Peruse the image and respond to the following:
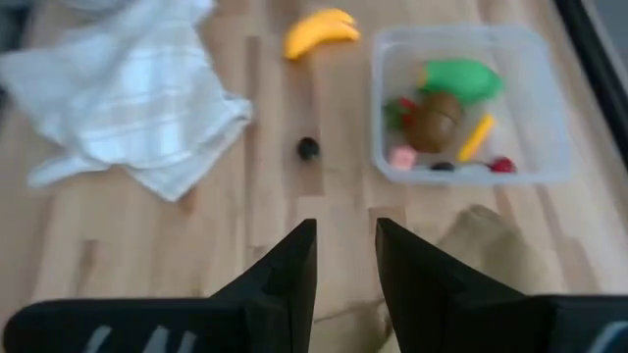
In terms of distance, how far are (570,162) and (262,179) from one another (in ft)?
1.100

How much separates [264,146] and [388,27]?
227mm

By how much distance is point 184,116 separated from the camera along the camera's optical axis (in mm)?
348

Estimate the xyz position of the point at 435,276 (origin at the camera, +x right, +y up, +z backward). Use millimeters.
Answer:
(24, -20, -65)

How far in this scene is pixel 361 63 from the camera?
398 mm

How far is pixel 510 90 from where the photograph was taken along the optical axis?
0.373 metres

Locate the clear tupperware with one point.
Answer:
(549, 108)

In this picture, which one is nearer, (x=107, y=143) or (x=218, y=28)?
(x=107, y=143)

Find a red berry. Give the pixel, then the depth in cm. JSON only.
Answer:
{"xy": [503, 164], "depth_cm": 32.7}

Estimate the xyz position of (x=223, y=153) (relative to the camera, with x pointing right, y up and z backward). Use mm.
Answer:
(-112, 27, -367)

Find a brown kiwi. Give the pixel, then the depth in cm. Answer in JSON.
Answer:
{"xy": [438, 116], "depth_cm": 31.1}

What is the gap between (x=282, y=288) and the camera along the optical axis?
0.061 metres

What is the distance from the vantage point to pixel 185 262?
1.076ft

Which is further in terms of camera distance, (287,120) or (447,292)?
(287,120)

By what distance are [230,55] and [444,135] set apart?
0.287m

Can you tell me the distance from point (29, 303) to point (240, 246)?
0.220 metres

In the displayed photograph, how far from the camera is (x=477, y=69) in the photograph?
334 millimetres

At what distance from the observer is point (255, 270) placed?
0.227ft

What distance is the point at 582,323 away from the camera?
36 millimetres

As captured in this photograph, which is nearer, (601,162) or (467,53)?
(601,162)
